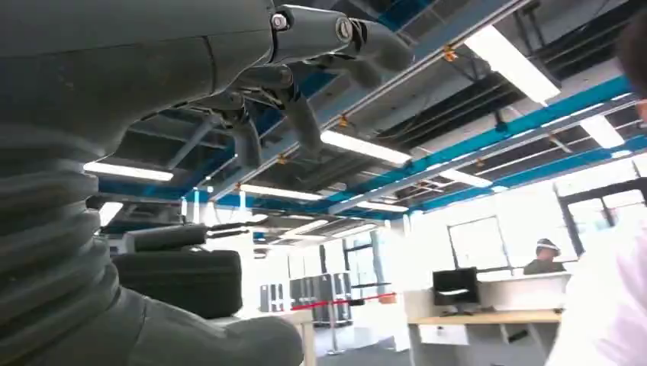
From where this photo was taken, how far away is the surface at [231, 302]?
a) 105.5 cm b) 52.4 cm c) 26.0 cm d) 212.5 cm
b)
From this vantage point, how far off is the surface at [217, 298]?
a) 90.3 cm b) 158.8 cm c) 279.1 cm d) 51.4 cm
d)
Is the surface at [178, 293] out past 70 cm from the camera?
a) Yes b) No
b)
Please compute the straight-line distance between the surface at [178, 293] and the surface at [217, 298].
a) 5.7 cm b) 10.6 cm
a)
